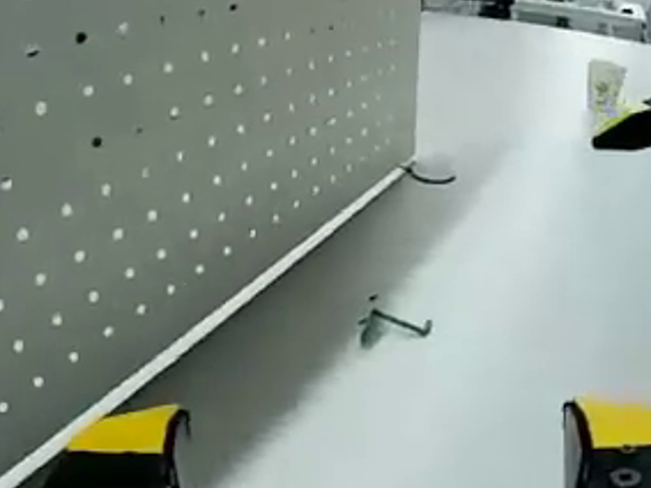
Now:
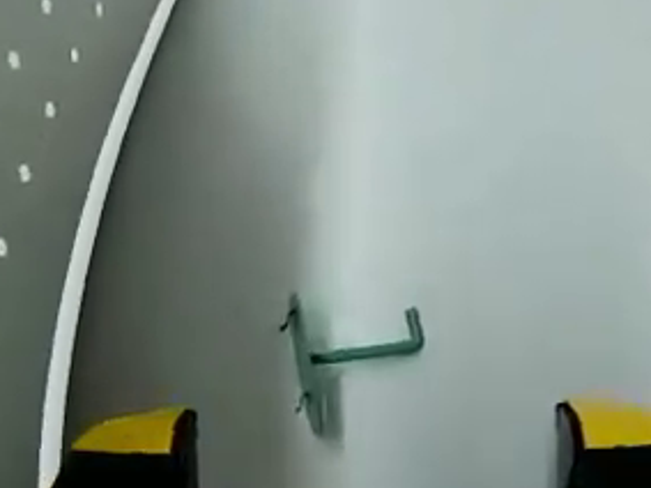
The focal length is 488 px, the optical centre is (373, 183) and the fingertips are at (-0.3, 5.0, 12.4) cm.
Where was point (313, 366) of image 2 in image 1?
[373, 315]
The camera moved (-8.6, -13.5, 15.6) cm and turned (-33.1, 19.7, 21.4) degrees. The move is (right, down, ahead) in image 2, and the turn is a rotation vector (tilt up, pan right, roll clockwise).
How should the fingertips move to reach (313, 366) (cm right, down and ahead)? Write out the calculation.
Same point in image 1: (373, 315)
Lens distortion: small
Corrected for the turn = (373, 315) rotated by (33.1, -19.7, -21.4) degrees = (193, 53)
Shift in y = 53 - 366 = -313 px
Pixels from centre = 53 - 183 = -130 px
Depth = (focal length × move down - pixels from centre × move ahead) / shift = (488 × (-13.5) - (-130) × 15.6) / (-313) = (-6588 - (-2028)) / (-313) = -4560 / (-313) = 14.6 cm
Right of the camera ≈ -1.9 cm
Down from the camera ≈ 5.8 cm
From the fingertips = (right, down, depth) - fingertips = (-1.9, 5.8, 14.6) - (-0.3, 5.0, 12.4) = (-1.6, 0.8, 2.2) cm
Would closing now pinch that exact spot? no
